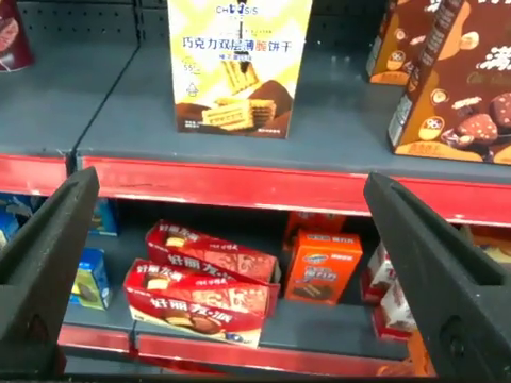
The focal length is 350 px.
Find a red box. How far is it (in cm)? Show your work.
Position in the image: (214, 307)
Edge pixels: (125, 287), (264, 318)
Apparent size = sqrt((264 - 125)^2 + (318 - 287)^2) = 142 px
Actual size: about 23.8 cm
Depth = focal length * actual size / apparent size = 350 * 23.8 / 142 = 58.7 cm
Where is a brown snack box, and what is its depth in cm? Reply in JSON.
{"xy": [410, 35], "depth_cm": 39.8}
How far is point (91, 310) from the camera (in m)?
0.673
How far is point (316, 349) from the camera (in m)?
0.612
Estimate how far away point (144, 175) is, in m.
0.359
